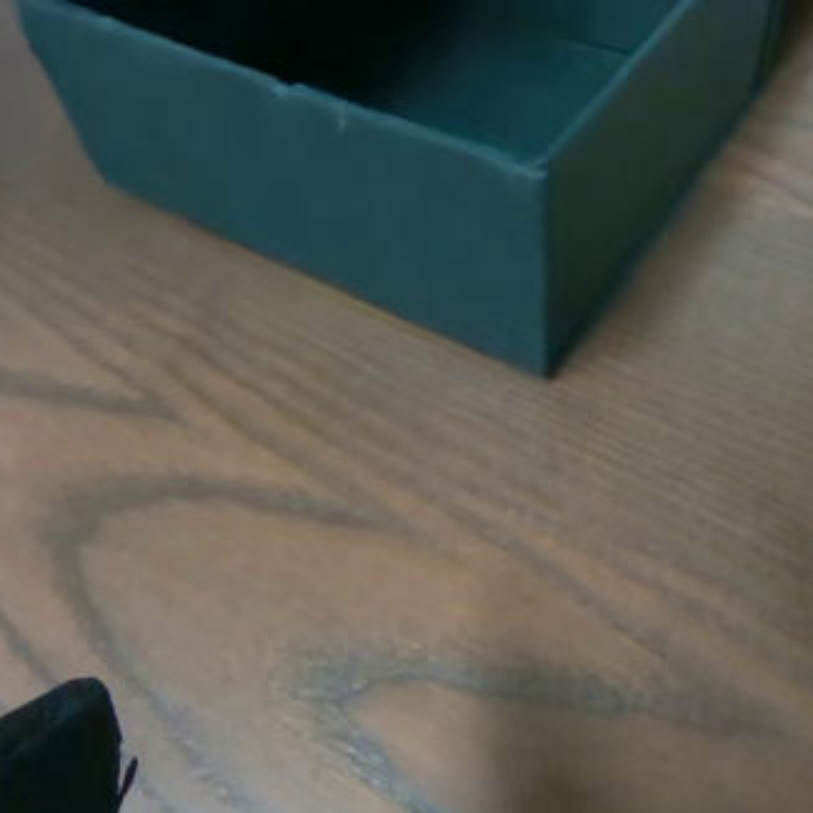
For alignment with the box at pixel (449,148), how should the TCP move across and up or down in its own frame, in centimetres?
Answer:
1.4cm left and 5.5cm up
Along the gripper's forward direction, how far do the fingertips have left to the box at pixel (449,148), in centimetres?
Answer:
14.5cm
